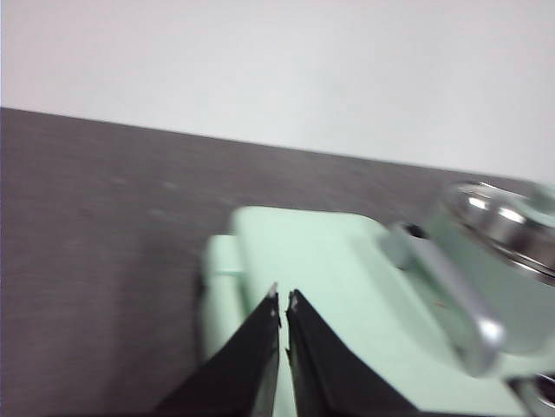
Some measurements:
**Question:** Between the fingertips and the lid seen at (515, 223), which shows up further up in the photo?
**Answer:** the lid seen at (515, 223)

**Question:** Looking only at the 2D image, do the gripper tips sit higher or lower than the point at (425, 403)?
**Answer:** higher

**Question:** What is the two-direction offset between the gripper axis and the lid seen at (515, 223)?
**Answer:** right 21.1 cm, then down 6.8 cm

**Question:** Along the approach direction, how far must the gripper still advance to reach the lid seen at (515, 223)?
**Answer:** around 22.9 cm

